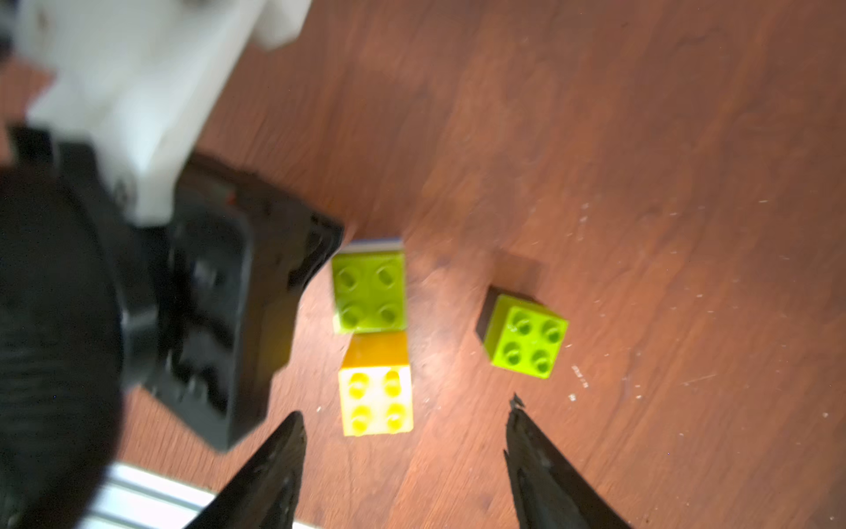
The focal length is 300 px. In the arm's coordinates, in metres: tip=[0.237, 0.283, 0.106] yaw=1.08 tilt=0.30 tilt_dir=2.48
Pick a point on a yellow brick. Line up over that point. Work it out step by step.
Yellow brick: pixel (374, 375)
Spot straight below the gripper: (412, 372)
Offset right in the picture: about -0.017 m
Offset up in the picture: about -0.001 m
Picture right, in the arm's axes = (cos(yaw), sin(yaw)) = (cos(1.08), sin(1.08)) = (0.471, 0.882)
Picture up, in the arm's axes = (-sin(yaw), cos(yaw)) = (-0.882, 0.471)
Move = offset right * picture right + offset up * picture up = -0.017 * (0.471, 0.882) + (-0.001) * (-0.882, 0.471) = (-0.007, -0.015) m
Target = tip + move = (0.237, 0.283) + (-0.007, -0.015) = (0.230, 0.268) m
Length of the move = sqrt((-0.007)^2 + (-0.015)^2) = 0.017 m
Lined up already (within 0.02 m)? 0.017 < 0.02, so yes
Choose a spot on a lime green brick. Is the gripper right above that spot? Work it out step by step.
Lime green brick: pixel (368, 276)
Spot straight below the gripper: (412, 372)
Offset right in the picture: about -0.019 m
Offset up in the picture: about 0.039 m
Picture right, in the arm's axes = (cos(yaw), sin(yaw)) = (cos(1.08), sin(1.08)) = (0.471, 0.882)
Picture up, in the arm's axes = (-sin(yaw), cos(yaw)) = (-0.882, 0.471)
Move = offset right * picture right + offset up * picture up = -0.019 * (0.471, 0.882) + 0.039 * (-0.882, 0.471) = (-0.043, 0.002) m
Target = tip + move = (0.237, 0.283) + (-0.043, 0.002) = (0.194, 0.285) m
Length of the move = sqrt((-0.043)^2 + 0.002^2) = 0.043 m
Lined up (within 0.02 m)? 0.043 >= 0.02, so no
